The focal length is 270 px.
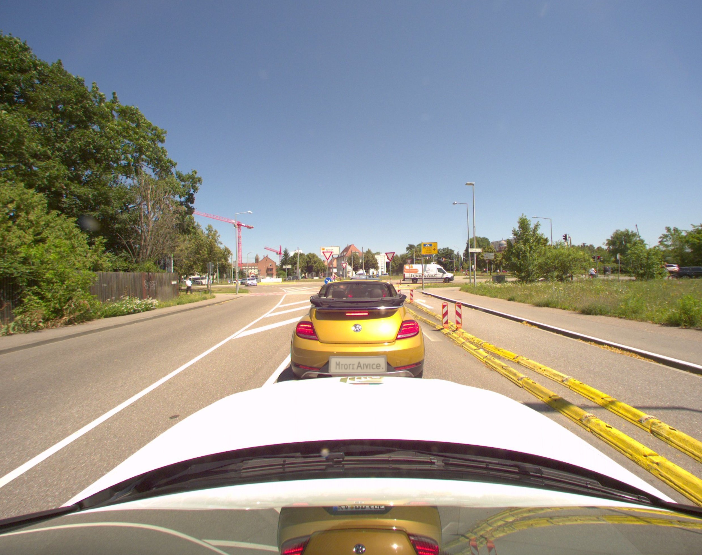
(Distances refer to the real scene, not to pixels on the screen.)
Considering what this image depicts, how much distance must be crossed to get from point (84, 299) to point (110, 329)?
196 cm

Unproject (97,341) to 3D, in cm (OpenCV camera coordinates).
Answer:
(-692, 172, 771)

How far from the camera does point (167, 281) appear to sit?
57.9 feet

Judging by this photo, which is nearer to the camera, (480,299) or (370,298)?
(370,298)

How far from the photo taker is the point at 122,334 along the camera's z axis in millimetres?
8658

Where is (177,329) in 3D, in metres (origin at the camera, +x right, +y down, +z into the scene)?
(-5.63, 1.66, 9.09)

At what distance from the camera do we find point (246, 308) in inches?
571

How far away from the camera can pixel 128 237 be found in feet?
60.9

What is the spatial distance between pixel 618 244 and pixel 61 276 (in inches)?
4020

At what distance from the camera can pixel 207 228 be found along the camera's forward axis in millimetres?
36815

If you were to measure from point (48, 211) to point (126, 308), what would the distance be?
5.12 meters

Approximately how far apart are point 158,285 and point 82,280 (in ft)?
19.8

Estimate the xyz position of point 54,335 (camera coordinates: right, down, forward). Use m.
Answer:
(-8.83, 1.70, 8.44)

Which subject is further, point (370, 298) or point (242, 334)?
point (242, 334)

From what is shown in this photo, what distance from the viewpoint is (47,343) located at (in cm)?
775

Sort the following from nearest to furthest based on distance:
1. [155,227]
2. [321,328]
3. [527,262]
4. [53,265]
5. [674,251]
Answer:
[321,328] → [53,265] → [155,227] → [527,262] → [674,251]

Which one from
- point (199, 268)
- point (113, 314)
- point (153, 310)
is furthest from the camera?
point (199, 268)

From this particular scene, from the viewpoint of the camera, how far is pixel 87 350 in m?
6.64

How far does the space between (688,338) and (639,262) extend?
25131mm

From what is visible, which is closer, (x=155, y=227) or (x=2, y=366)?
(x=2, y=366)

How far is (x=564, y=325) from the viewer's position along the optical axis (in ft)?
23.0

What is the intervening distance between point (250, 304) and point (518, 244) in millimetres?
21467

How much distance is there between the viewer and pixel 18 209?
11.4 m
